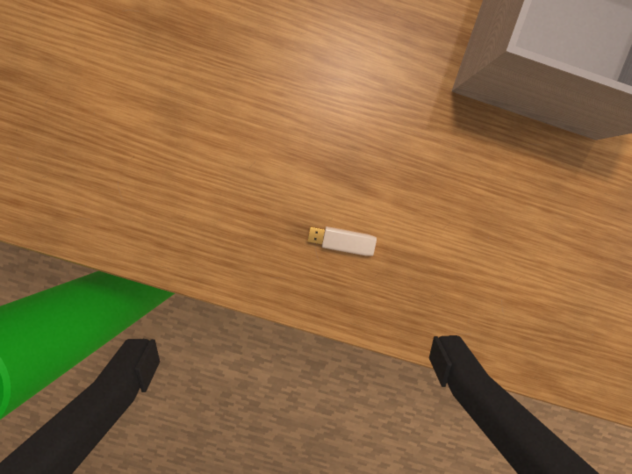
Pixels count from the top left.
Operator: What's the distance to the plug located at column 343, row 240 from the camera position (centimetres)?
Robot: about 27.4 centimetres
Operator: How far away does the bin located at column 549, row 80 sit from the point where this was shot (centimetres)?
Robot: about 21.0 centimetres
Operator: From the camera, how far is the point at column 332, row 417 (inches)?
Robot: about 48.1 inches
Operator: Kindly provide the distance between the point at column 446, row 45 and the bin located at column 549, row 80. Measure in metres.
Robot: about 0.087 metres
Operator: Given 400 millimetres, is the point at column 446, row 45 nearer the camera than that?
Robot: yep
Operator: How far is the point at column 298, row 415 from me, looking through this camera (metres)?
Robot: about 1.221 metres
